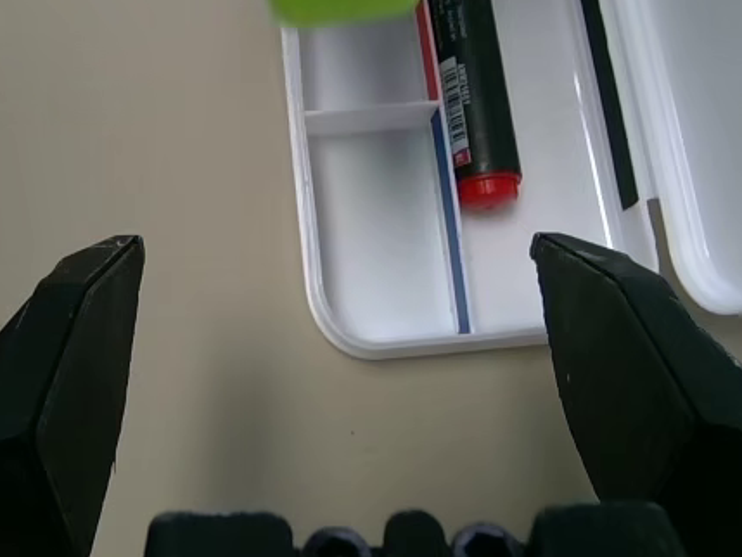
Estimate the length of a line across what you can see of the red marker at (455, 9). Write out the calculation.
Physical size ≈ 1.6 cm
Edge pixels: (431, 14), (491, 4)
Apparent size = sqrt((491 - 431)^2 + (14 - 4)^2) = 61 px
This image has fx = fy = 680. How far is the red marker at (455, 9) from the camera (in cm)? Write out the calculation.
Depth = focal length * physical size / apparent size = 680 * 1.6 / 61 = 17.8 cm
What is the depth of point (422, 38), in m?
0.19
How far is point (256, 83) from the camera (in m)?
0.20
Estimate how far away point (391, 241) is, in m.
0.18
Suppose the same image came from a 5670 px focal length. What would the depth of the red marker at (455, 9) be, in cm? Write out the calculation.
Depth = focal length * physical size / apparent size = 5670 * 1.6 / 61 = 148.7 cm
